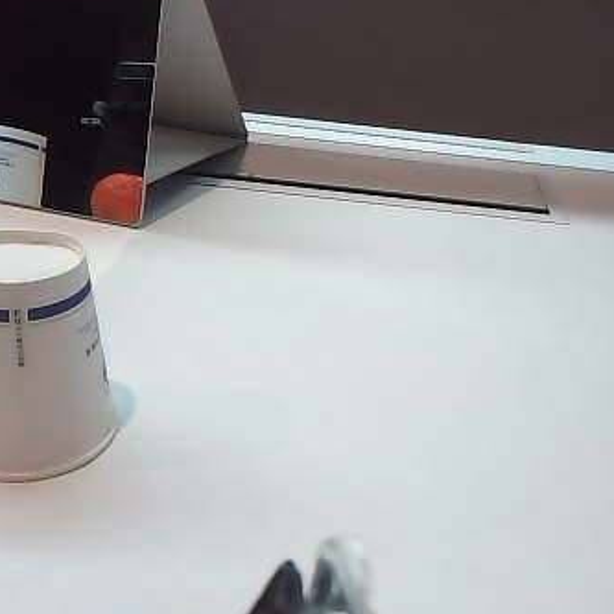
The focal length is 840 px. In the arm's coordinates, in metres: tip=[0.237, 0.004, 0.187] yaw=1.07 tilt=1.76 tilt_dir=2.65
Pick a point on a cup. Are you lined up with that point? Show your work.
Cup: pixel (28, 413)
Spot straight below the gripper: below the image
Offset right in the image ≈ -0.128 m
Offset up in the image ≈ 0.216 m
Image right, in the arm's axes = (cos(yaw), sin(yaw)) = (cos(1.07), sin(1.07)) = (0.480, 0.877)
Image up, in the arm's axes = (-sin(yaw), cos(yaw)) = (-0.877, 0.480)
Move = offset right × image right + offset up × image up = -0.128 × (0.480, 0.877) + 0.216 × (-0.877, 0.480) = (-0.251, -0.009) m
Target = tip + move = (0.237, 0.004) + (-0.251, -0.009) = (-0.014, -0.005) m
Distance to move = √((-0.251)² + (-0.009)²) = 0.251 m
Lined up (within 0.02 m)? 0.251 ≥ 0.02, so no
